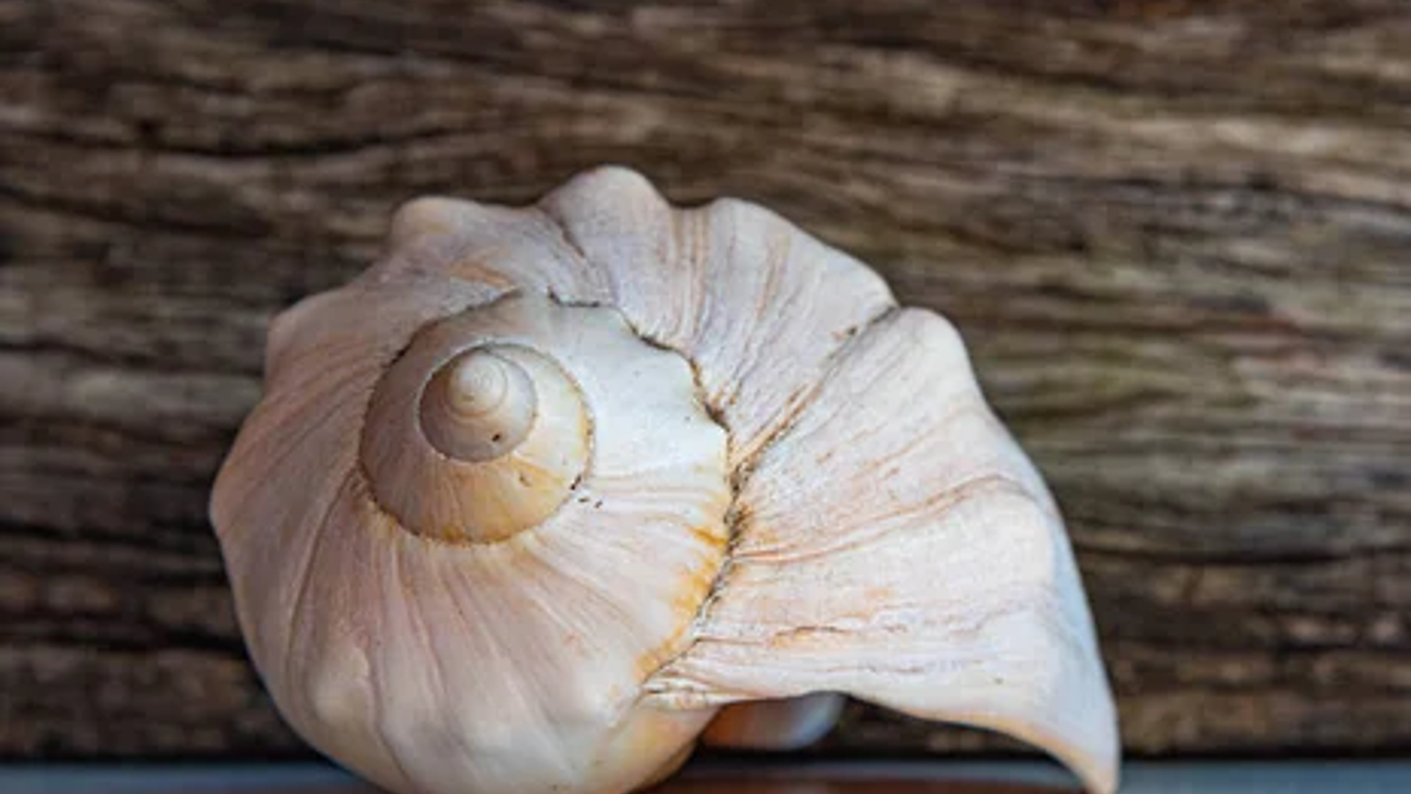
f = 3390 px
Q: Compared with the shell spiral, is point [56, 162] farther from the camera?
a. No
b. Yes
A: b. Yes
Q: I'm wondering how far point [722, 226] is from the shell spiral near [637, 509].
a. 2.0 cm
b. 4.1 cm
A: b. 4.1 cm
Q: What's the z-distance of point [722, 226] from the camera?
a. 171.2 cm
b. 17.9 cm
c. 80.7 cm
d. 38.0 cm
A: d. 38.0 cm
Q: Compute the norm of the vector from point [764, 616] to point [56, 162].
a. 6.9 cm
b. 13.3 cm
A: b. 13.3 cm
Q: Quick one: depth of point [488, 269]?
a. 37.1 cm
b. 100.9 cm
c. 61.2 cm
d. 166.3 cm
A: a. 37.1 cm
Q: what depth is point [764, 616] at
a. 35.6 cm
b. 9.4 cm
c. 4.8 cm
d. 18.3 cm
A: a. 35.6 cm
